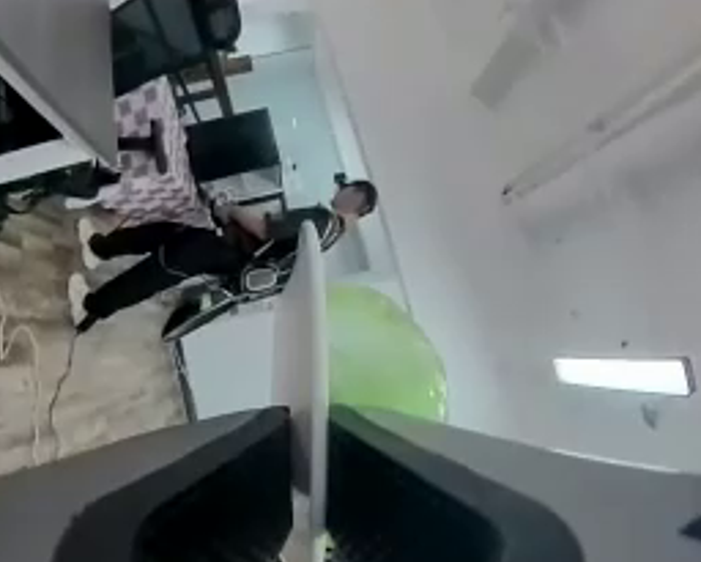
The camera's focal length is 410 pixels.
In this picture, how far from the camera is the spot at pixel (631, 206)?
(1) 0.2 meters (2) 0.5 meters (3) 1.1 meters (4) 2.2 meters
4
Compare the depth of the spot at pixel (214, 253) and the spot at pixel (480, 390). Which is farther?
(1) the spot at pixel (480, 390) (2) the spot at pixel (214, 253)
1
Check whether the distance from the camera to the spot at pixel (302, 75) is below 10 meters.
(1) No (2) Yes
2
